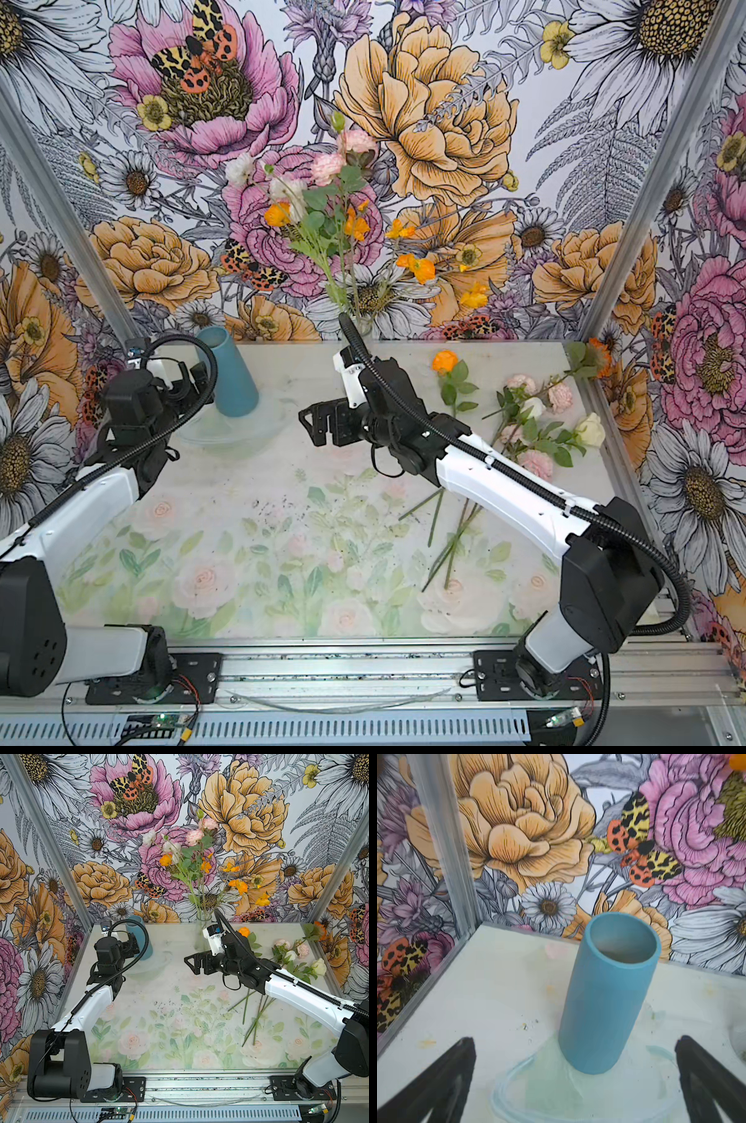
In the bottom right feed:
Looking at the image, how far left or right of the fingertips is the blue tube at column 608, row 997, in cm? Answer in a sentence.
The side-to-side move that centers the gripper on the blue tube at column 608, row 997 is 2.7 centimetres right.

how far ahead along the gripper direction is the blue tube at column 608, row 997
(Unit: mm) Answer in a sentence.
Looking down the gripper's axis, the fingertips are behind the blue tube at column 608, row 997 by 78 millimetres.

